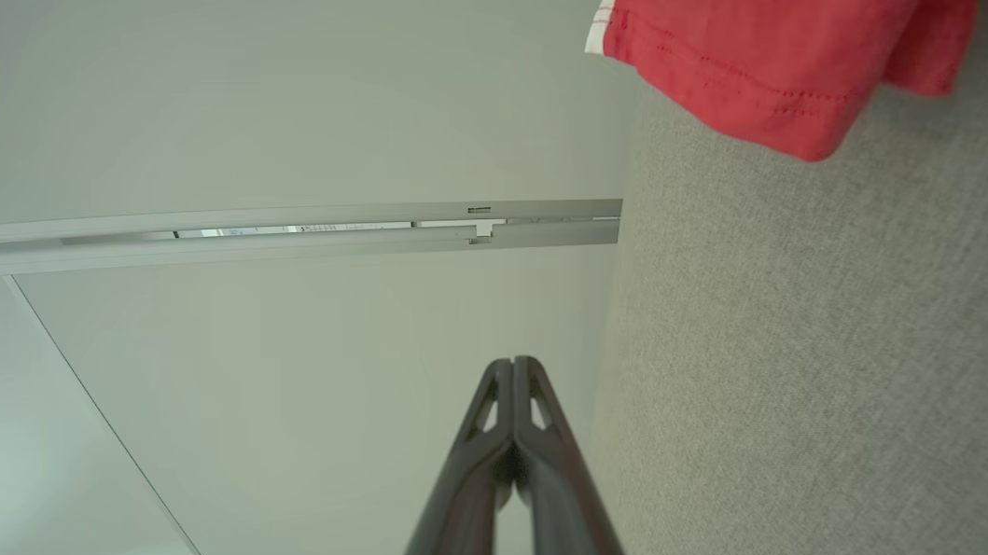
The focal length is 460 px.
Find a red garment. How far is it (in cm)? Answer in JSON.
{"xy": [774, 66], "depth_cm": 12.2}
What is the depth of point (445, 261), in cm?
67.4
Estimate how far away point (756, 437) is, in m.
0.21
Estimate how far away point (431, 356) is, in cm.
75.4
